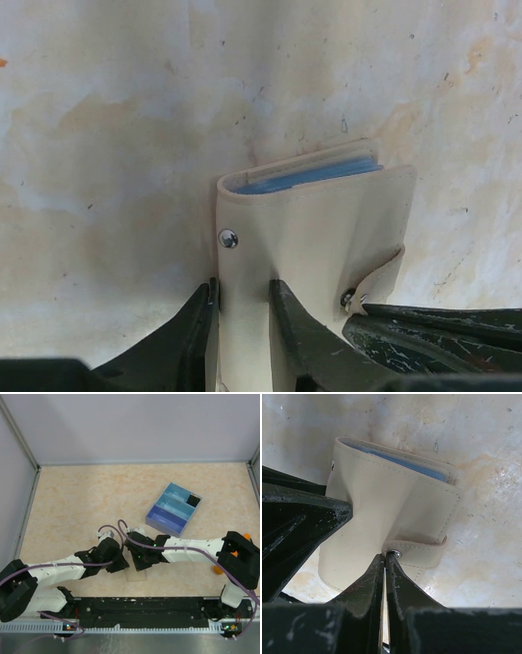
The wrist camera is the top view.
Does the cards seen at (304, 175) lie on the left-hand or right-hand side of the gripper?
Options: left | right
right
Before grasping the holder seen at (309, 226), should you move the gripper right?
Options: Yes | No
Yes
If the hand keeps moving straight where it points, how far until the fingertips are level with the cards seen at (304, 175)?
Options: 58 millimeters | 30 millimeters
30 millimeters
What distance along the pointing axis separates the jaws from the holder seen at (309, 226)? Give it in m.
0.012 meters
